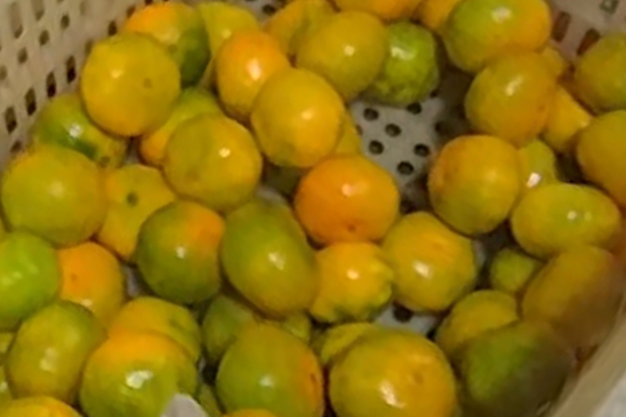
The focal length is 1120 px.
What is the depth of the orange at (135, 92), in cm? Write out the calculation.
Opposite edges: (127, 31), (127, 138)
Real size ~ 7.0 cm
Size in pixels = 138 - 31 = 107 px
Depth = focal length * real size / size in pixels = 1120 * 7.0 / 107 = 73.3 cm
